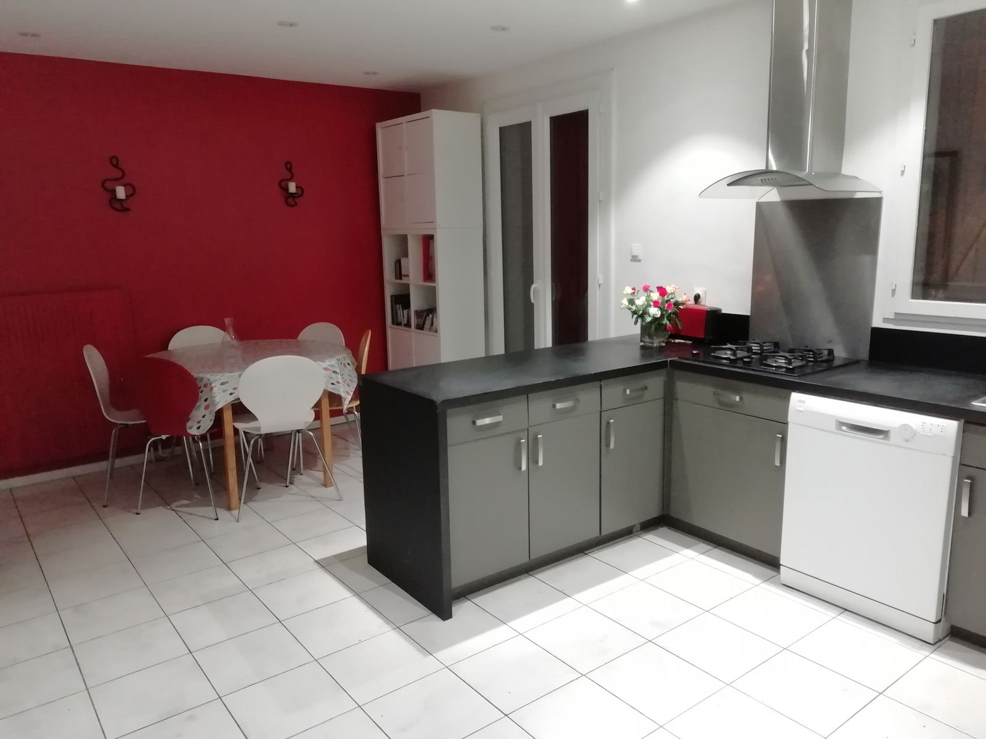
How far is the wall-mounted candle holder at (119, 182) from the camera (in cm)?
460.2
